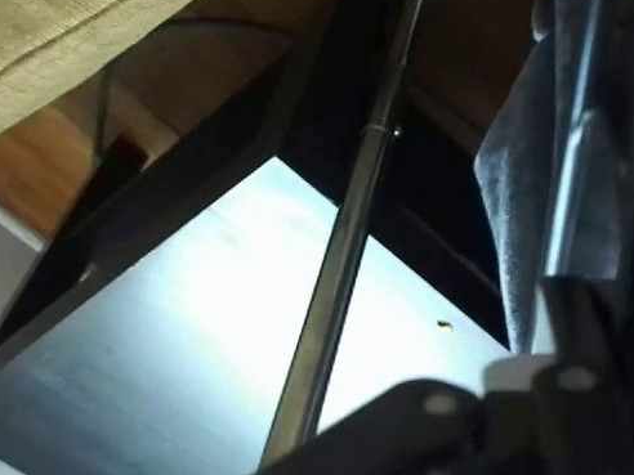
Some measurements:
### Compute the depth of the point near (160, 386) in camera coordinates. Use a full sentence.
The distance from the camera to the point near (160, 386) is 0.865 m.

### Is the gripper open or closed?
It's hard to tell, because only blurry dark parts show at the bottom edge.

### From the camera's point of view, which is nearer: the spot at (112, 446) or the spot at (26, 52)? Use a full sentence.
Of the spot at (26, 52) and the spot at (112, 446), the one nearer the lens is the spot at (26, 52).

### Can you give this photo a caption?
A close view past a metal pole toward a shiny pale panel with dark edges.

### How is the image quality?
The photo is rather soft and dim, with a bright glare on the pale flat surface.

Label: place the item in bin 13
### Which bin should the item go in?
Bin 13

